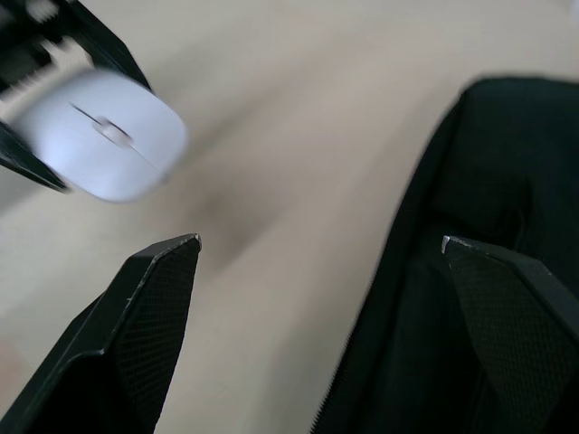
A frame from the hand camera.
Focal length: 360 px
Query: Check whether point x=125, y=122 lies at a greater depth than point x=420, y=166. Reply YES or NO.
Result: NO.
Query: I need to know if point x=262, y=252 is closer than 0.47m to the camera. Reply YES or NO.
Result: YES.
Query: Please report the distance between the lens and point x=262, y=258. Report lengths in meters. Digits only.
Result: 0.207
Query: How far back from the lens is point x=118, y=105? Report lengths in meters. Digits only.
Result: 0.151
